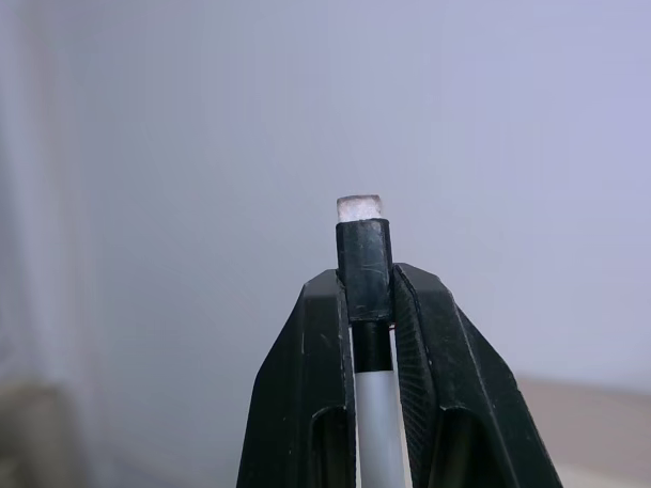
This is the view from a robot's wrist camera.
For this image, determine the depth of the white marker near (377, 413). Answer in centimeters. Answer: 9.1 cm from the camera.
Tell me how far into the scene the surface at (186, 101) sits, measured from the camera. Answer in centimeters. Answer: 82.3 cm or so.
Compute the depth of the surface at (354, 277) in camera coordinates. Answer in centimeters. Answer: Depth: 9.6 cm.
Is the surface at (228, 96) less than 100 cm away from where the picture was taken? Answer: Yes.
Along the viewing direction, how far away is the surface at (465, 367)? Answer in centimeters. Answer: 6.6 cm or so.
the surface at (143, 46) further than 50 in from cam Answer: No.
